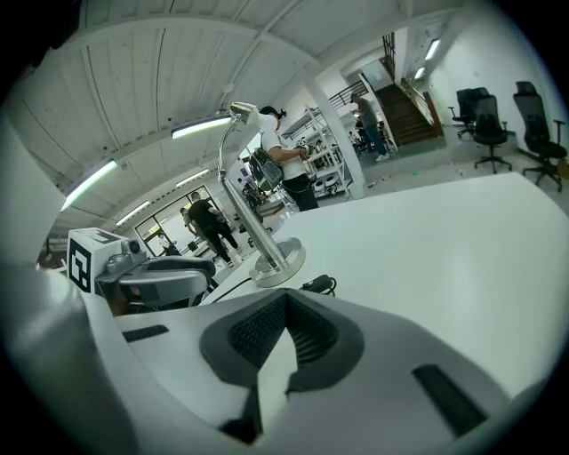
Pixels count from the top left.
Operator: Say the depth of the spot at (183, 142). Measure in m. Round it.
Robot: Approximately 2.40 m.
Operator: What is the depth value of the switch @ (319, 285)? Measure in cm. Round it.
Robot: 17 cm, roughly.
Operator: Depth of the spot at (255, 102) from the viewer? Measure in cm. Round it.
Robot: Estimated at 249 cm.
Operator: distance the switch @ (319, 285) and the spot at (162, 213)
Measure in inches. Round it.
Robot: Around 254 in.
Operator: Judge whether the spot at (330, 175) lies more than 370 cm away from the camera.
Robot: no
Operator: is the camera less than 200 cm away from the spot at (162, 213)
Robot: no
